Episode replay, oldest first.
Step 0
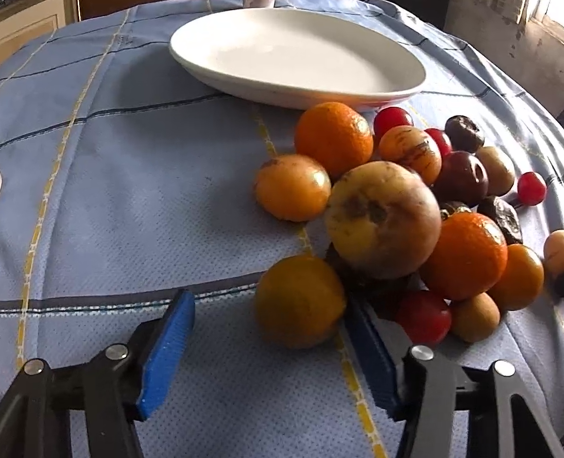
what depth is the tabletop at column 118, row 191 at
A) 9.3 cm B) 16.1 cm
B
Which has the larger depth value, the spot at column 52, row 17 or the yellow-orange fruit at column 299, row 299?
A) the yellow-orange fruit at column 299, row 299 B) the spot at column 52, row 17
B
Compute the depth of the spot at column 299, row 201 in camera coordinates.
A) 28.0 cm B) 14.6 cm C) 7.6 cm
B
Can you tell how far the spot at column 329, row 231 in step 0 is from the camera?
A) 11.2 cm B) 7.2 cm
A
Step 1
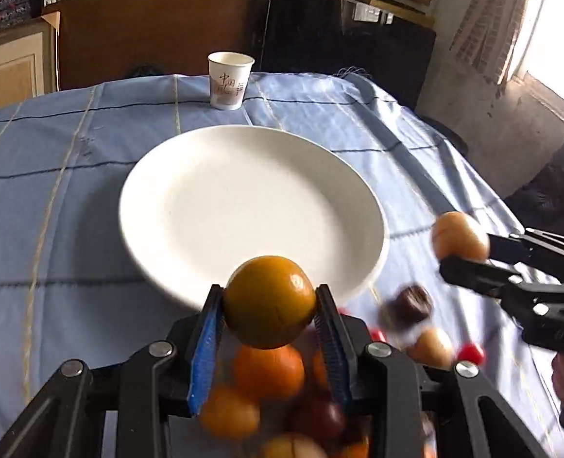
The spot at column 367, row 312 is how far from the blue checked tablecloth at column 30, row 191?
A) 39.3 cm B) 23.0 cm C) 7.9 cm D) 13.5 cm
A
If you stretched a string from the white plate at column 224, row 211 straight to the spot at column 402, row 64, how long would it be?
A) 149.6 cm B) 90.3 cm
A
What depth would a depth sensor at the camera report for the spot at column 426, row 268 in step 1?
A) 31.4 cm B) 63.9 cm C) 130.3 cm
A
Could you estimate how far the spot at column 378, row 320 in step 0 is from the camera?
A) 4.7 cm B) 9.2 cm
B
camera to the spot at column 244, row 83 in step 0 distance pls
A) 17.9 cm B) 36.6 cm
A
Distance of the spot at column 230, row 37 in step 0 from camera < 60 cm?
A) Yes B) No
A
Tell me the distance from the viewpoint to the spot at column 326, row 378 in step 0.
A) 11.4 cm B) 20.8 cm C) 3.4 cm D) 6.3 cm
A
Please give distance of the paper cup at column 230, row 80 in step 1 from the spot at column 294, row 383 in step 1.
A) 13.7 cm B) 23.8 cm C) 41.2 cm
C
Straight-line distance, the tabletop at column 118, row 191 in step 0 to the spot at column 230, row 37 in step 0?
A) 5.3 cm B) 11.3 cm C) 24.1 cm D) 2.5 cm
C
